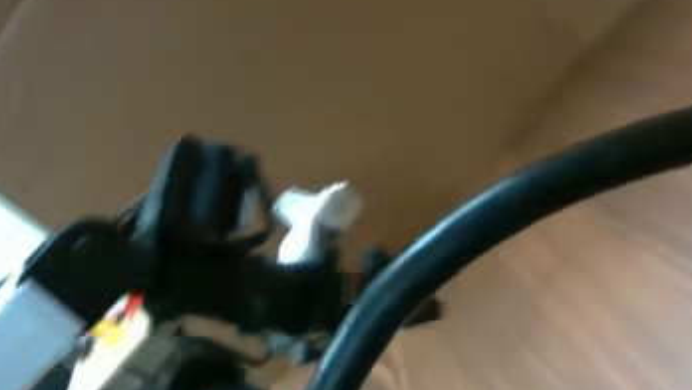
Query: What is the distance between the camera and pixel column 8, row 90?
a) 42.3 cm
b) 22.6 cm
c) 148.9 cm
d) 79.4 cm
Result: d)
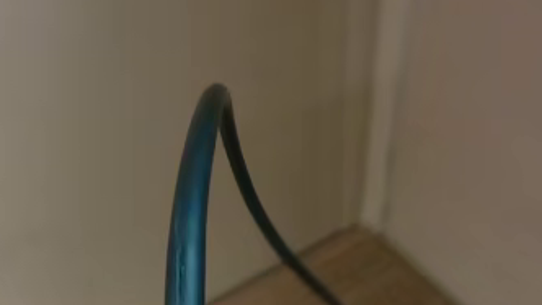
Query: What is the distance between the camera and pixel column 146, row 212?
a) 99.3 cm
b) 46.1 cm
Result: b)
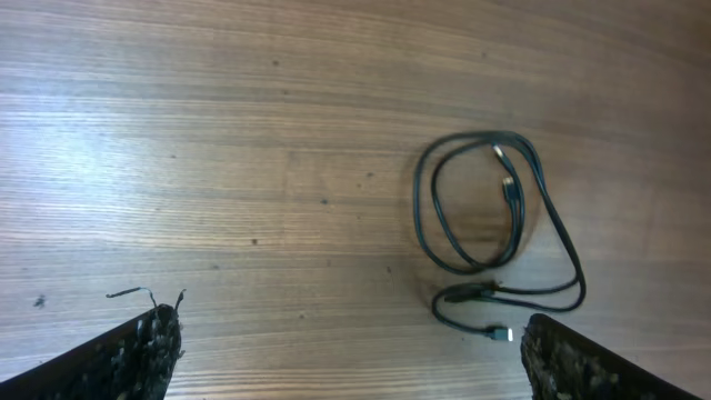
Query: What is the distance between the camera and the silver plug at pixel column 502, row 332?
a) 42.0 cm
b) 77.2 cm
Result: a)
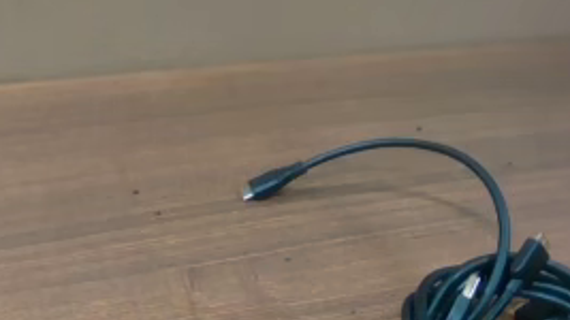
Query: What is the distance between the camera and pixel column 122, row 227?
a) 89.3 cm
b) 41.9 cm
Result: b)
